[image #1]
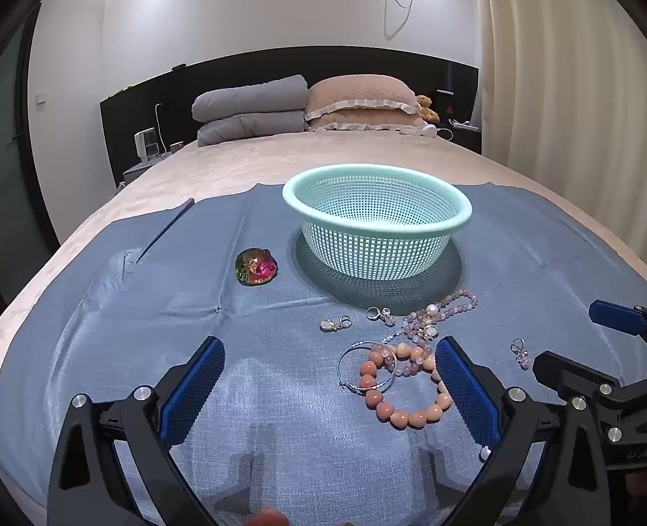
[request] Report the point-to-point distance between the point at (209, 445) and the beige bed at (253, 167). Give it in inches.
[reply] I get 25.6 inches.
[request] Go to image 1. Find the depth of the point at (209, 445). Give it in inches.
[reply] 5.2 inches.
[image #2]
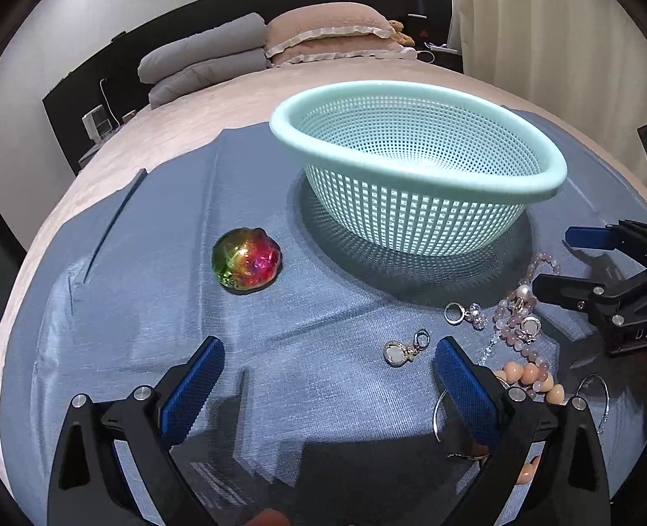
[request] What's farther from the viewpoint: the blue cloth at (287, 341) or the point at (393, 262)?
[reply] Looks like the point at (393, 262).
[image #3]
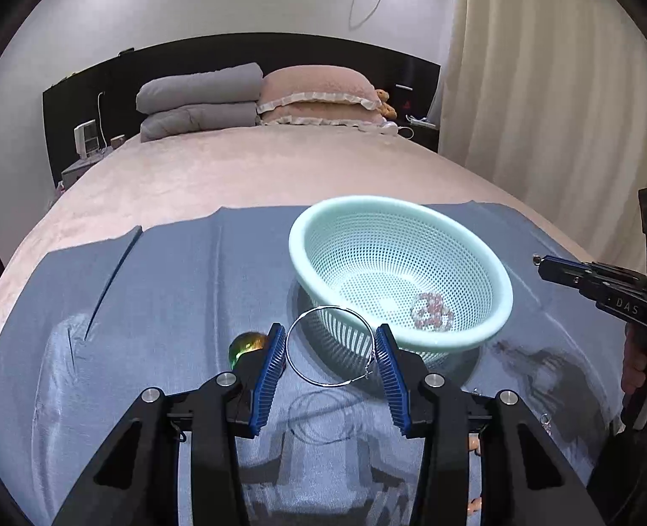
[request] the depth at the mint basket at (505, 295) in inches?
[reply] 7.1 inches.
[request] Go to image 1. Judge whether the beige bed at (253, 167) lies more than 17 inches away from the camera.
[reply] Yep
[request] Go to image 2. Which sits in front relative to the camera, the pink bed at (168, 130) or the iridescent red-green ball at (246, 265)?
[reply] It's the iridescent red-green ball.
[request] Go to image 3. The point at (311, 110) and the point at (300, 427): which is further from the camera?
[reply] The farther one is the point at (311, 110).
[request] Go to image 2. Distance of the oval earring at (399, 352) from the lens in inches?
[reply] 5.0 inches from the camera.
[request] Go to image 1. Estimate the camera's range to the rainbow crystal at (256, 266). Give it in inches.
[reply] 10.6 inches, roughly.
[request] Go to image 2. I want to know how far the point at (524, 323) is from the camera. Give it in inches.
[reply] 4.9 inches from the camera.
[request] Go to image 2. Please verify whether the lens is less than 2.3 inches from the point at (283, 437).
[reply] Nope
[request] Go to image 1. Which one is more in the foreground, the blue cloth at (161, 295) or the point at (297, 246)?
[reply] The blue cloth at (161, 295) sits closer.
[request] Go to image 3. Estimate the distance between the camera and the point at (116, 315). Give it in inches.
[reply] It's roughly 8.3 inches from the lens.
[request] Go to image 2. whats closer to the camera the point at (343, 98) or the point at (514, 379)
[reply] It looks like the point at (514, 379) is nearer.
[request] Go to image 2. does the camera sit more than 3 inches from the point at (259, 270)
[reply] Yep
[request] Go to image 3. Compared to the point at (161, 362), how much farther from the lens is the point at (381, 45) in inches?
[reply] About 44.0 inches.
